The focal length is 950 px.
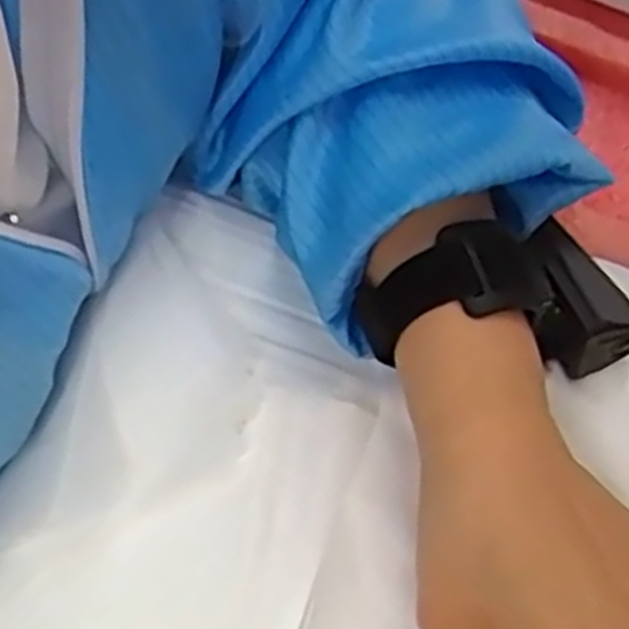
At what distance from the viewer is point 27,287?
0.308 m

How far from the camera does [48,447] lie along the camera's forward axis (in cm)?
34.6

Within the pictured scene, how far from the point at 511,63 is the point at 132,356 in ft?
0.573

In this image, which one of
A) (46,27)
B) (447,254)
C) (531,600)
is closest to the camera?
(46,27)

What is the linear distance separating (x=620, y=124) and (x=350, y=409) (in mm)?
181

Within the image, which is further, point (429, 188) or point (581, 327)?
point (581, 327)

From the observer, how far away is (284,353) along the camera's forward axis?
0.363 m

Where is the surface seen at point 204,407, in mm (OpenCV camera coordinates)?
(-40, 34, 350)

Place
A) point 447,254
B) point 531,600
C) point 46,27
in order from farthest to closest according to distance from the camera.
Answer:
point 447,254
point 531,600
point 46,27

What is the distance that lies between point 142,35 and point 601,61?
0.207 metres

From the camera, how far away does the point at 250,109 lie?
1.180ft

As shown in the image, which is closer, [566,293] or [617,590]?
[617,590]

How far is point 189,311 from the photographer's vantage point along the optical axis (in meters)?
0.363

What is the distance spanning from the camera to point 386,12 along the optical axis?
0.332m

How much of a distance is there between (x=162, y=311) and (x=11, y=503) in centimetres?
8.7

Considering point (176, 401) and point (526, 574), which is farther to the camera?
point (176, 401)

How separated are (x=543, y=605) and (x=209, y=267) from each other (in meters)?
0.179

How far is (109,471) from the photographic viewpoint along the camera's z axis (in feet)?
1.126

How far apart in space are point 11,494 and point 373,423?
13.2 centimetres

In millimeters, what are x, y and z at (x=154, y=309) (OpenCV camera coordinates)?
(-60, -2, 362)

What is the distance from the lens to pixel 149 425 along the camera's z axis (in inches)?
13.69

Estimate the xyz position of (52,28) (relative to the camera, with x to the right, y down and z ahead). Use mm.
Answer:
(-65, -72, 240)

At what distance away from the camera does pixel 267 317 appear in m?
0.370
